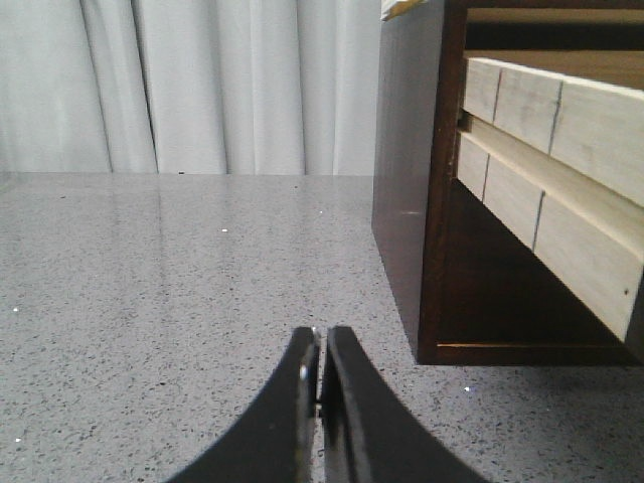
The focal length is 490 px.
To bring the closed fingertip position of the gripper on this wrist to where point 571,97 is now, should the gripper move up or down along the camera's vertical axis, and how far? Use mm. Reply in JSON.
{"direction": "up", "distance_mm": 71}

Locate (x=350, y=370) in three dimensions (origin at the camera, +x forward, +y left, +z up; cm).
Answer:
(9.1, -0.5, -2.7)

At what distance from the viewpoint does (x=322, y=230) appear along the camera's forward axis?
527mm

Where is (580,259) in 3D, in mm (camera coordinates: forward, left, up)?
(149, -77, -11)

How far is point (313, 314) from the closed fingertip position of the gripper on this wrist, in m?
0.243

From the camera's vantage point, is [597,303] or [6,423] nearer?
[597,303]

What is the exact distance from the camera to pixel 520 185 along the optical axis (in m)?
0.188

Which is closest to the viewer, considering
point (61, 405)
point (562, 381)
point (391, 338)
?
point (61, 405)

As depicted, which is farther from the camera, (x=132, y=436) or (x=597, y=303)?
(x=132, y=436)

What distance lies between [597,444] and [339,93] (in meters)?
0.582

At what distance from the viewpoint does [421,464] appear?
65 millimetres

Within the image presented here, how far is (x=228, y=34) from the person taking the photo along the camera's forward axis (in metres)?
0.716

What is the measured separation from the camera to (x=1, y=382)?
282mm

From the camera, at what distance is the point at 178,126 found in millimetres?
744

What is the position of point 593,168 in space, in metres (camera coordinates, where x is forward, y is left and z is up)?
(0.142, -0.077, 0.015)

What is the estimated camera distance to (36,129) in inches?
29.55

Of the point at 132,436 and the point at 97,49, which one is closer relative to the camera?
the point at 132,436

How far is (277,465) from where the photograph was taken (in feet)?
0.207

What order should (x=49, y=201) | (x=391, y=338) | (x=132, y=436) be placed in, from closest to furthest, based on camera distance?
1. (x=132, y=436)
2. (x=391, y=338)
3. (x=49, y=201)

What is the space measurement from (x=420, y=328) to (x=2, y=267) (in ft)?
1.198

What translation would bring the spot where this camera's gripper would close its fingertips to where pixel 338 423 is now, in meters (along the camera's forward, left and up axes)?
(-0.031, -0.003, -0.002)

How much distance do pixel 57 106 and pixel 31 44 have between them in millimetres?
88

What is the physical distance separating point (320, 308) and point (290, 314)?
0.077 feet

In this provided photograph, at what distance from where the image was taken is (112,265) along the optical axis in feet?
1.435

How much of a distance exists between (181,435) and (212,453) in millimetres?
201

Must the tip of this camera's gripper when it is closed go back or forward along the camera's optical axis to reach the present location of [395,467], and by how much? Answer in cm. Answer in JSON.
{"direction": "back", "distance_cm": 5.3}

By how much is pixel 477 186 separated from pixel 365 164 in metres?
0.538
